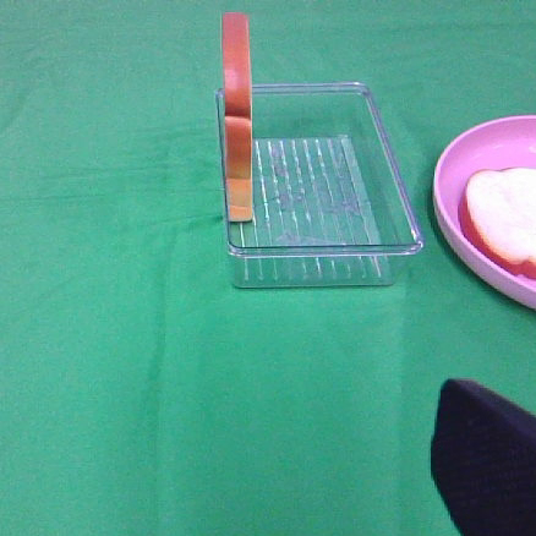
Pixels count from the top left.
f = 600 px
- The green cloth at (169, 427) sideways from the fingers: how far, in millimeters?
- 12 millimeters to the left
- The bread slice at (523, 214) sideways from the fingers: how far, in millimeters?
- 252 millimeters to the right
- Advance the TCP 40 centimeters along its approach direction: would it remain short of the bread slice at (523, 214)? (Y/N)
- N
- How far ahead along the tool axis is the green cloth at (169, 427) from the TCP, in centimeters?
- 21.8 centimeters
